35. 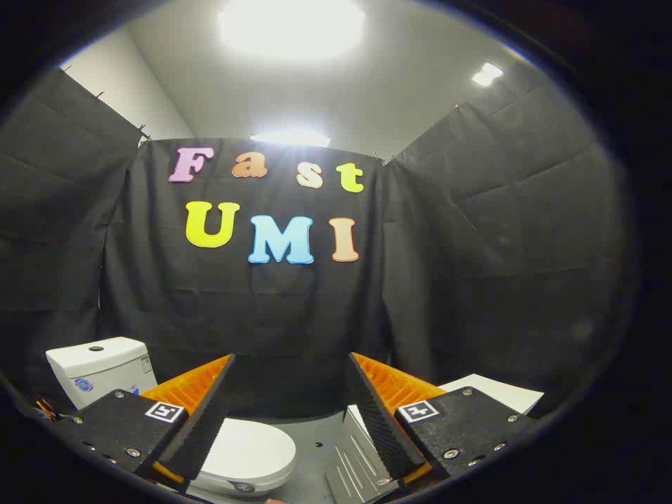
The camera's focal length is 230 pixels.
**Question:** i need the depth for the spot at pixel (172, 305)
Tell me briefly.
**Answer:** 90 cm, roughly.

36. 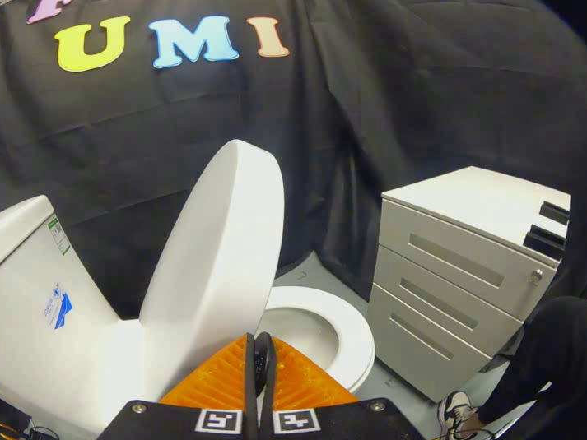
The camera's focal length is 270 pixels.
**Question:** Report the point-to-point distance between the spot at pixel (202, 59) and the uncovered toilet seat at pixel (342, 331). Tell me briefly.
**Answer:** ~108 cm

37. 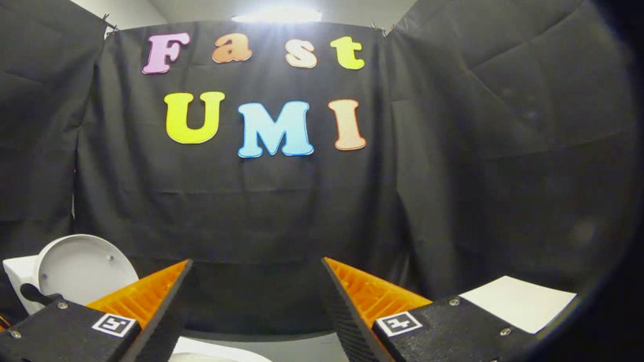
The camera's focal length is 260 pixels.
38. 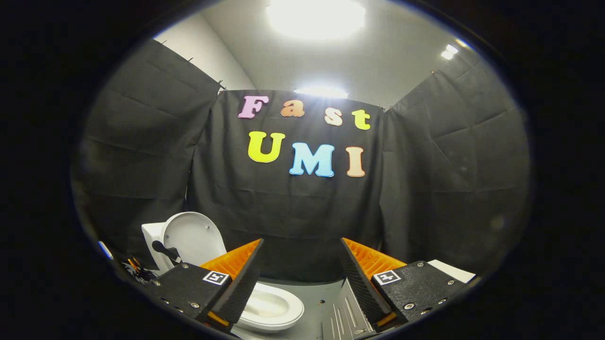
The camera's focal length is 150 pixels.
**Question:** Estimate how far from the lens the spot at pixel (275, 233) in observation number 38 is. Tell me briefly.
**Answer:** Maybe 103 cm.

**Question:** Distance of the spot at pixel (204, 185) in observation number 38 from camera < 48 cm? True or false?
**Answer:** false

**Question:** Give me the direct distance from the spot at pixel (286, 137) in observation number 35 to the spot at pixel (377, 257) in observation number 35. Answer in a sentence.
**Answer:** That's roughly 269 cm.

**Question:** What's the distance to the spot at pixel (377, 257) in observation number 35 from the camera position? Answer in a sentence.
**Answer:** I'd estimate 127 cm.

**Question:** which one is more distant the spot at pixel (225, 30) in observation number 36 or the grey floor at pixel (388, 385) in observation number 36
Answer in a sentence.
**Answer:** That would be the spot at pixel (225, 30) in observation number 36.

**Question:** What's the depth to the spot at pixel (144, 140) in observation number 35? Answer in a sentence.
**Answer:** That's 107 cm.

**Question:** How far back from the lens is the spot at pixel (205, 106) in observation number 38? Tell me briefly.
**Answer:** Maybe 115 cm.

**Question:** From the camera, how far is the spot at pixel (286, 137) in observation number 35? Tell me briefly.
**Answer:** About 288 cm from the camera.

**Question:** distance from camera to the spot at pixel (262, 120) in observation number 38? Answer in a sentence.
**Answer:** I'd say 130 cm.

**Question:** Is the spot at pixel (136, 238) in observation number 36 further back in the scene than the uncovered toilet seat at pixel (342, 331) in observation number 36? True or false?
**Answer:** true

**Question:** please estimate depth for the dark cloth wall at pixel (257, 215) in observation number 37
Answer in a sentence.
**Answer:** I'd say 106 cm.

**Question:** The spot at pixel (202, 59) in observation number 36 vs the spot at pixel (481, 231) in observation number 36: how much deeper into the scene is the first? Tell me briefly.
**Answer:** 48 cm farther.

